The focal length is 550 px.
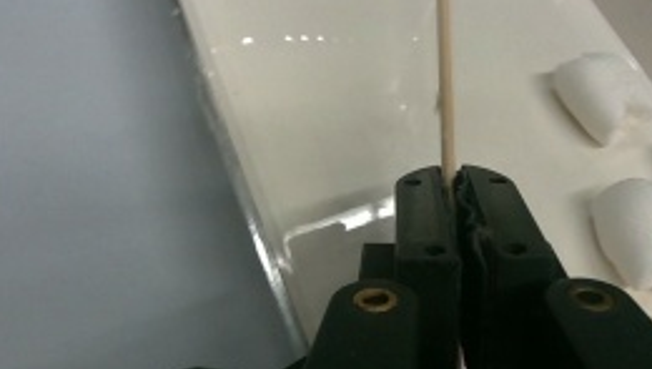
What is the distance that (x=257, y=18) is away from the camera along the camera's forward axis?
0.144 meters

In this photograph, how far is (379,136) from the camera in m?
0.134

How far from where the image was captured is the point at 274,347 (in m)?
0.105

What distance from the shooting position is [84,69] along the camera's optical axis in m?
0.128

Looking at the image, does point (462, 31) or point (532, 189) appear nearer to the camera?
point (532, 189)

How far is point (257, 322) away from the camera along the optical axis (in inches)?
4.19

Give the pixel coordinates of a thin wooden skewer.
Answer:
(445, 33)

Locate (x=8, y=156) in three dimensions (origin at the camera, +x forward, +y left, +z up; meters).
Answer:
(0.114, 0.061, 0.005)

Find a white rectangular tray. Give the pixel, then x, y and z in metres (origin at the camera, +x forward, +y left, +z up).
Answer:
(307, 84), at (0.137, 0.004, 0.025)

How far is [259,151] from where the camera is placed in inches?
4.89

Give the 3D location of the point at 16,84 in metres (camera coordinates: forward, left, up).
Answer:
(0.122, 0.063, 0.021)

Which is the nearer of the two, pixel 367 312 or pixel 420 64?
pixel 367 312

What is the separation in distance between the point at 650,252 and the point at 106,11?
139 millimetres

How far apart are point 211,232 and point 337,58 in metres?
0.058

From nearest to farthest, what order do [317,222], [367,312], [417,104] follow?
[367,312], [317,222], [417,104]

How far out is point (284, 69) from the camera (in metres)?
0.138

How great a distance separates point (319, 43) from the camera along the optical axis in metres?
0.145

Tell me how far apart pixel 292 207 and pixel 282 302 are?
0.031 m
